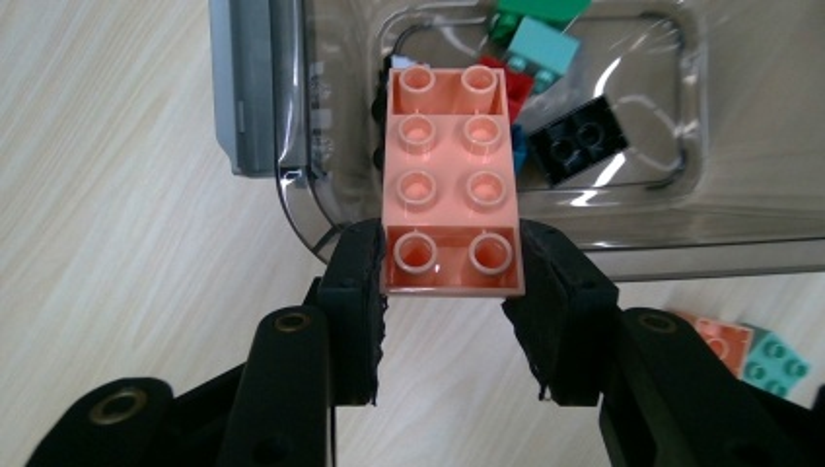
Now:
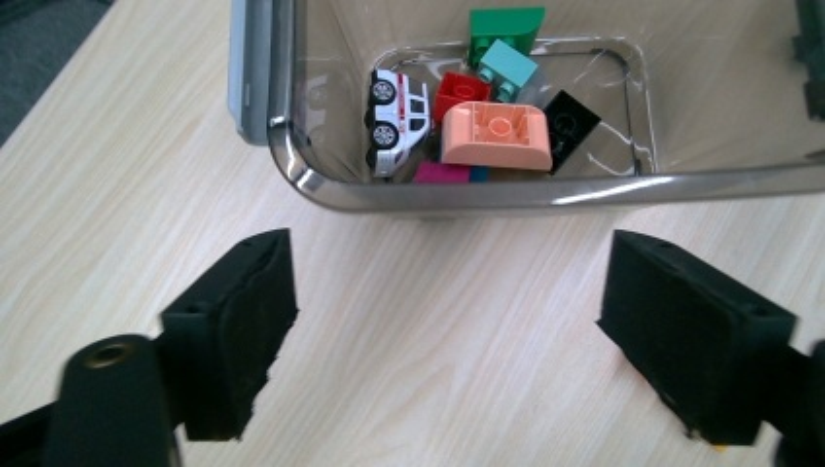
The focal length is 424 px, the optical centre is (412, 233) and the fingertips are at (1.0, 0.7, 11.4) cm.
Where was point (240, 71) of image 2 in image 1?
[229, 83]
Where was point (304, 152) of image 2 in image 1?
[320, 193]
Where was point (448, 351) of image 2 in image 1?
[468, 362]
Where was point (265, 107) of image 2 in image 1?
[270, 138]
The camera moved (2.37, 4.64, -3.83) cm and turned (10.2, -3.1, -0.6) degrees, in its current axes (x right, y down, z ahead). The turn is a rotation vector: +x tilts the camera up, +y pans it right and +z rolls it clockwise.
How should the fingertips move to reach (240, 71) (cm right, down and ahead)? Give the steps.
Match in image 1: (229, 83)
Lens distortion: small
With the camera's turn undone = (229, 83) rotated by (-10.2, 3.1, 0.6) degrees = (264, 164)
Shift in y = 164 - 71 = 93 px
Pixels from centre = 164 - 233 = -69 px
Depth = (focal length × move down - pixels from centre × move ahead) / shift = (424 × 4.64 - (-69) × (-3.83)) / 93 = (1967.36 - 264.27) / 93 = 1703.09 / 93 = 18.3 cm
Right of the camera = (x - centre x) × depth / focal length = (240 - 412) × 18.3 / 424 = -7.4 cm
Down from the camera = (y - centre y) × depth / focal length = (71 - 233) × 18.3 / 424 = -7.0 cm
From the fingertips = (right, down, depth) - fingertips = (-7.4, -7.0, 18.3) - (1.0, 0.7, 11.4) = (-8.4, -7.7, 6.9) cm
Is that point where the fingertips would close? no
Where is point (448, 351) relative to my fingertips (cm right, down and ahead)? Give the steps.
Match in image 1: (468, 362)
Lens distortion: small
With the camera's turn undone = (468, 362) rotated by (-10.2, 3.1, 0.6) degrees = (495, 453)
Shift in y = 453 - 351 = 102 px
Pixels from centre = 453 - 233 = 220 px
Depth = (focal length × move down - pixels from centre × move ahead) / shift = (424 × 4.64 - 220 × (-3.83)) / 102 = (1967.36 - (-842.6)) / 102 = 2809.96 / 102 = 27.5 cm
Right of the camera = (x - centre x) × depth / focal length = (448 - 412) × 27.5 / 424 = 2.3 cm
Down from the camera = (y - centre y) × depth / focal length = (351 - 233) × 27.5 / 424 = 7.7 cm
From the fingertips = (right, down, depth) - fingertips = (2.3, 7.7, 27.5) - (1.0, 0.7, 11.4) = (1.3, 7.0, 16.1) cm
Is that point where the fingertips would close? no
